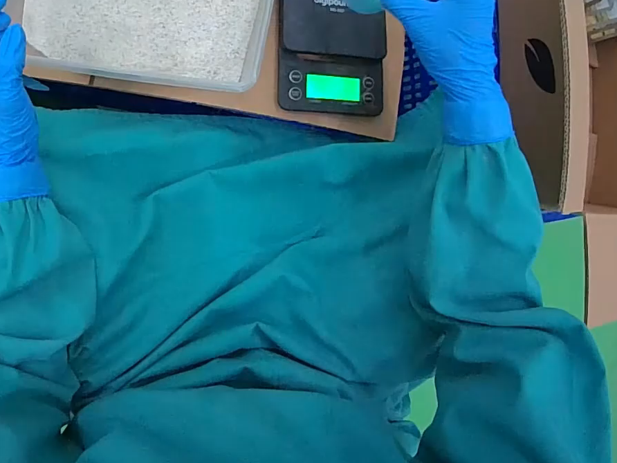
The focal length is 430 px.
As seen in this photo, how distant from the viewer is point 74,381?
0.34 meters

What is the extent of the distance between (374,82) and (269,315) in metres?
0.29

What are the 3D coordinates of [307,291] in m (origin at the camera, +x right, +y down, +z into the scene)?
(0.000, 0.064, 0.454)

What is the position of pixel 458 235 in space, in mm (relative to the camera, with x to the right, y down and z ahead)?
(123, 6, 334)

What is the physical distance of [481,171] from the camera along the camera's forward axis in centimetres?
31.0

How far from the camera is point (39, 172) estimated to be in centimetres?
28.4

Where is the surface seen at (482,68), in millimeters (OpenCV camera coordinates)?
(139, -119, 293)

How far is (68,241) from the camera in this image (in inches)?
12.01

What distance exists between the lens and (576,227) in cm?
42.3

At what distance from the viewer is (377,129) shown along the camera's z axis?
1.652 feet

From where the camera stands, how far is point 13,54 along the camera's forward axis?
0.20m

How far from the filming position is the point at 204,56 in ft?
1.34

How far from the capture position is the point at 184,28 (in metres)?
0.38
